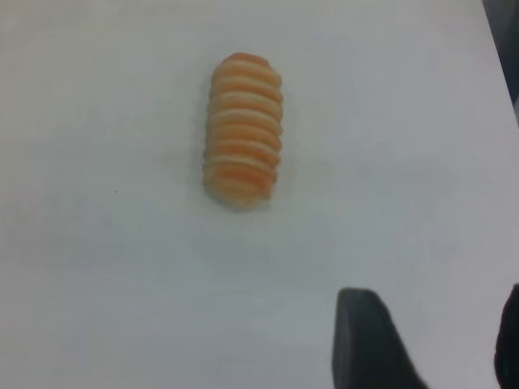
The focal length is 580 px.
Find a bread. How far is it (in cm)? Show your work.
Position in the image: (246, 112)
Edge pixels: (208, 127), (280, 133)
Span in pixels = sqrt((280 - 208)^2 + (133 - 127)^2) = 72 px
Physical span ≈ 5.9 cm
Depth = focal length * physical span / span in pixels = 580 * 5.9 / 72 = 47.5 cm
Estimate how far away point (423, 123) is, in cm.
52.3
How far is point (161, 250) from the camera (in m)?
0.45
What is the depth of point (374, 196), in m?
0.48
